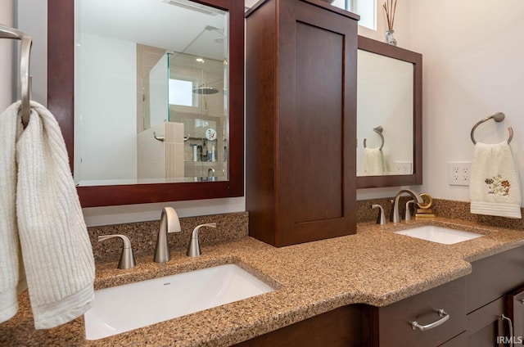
Query: Who's farther from the camera here, the point at [116, 62] or the point at [479, 92]?
Result: the point at [479, 92]
Query: what is distance of the towel ring at [497, 119] to the camera
Result: 1.50 m
Query: Find the depth of the hand towel at [494, 182].
Result: 1.46 m
Query: Range to the point at [126, 42]?
Result: 1.12 m
Query: The point at [267, 38] — depth?
Result: 1.20 m
Query: Distance, the hand towel at [494, 182] to the towel ring at [497, 119]?
Result: 0.28 m
Query: Estimate, in the real 3D scene, the distance from the point at [126, 42] to the point at [267, 38].
Result: 0.47 m
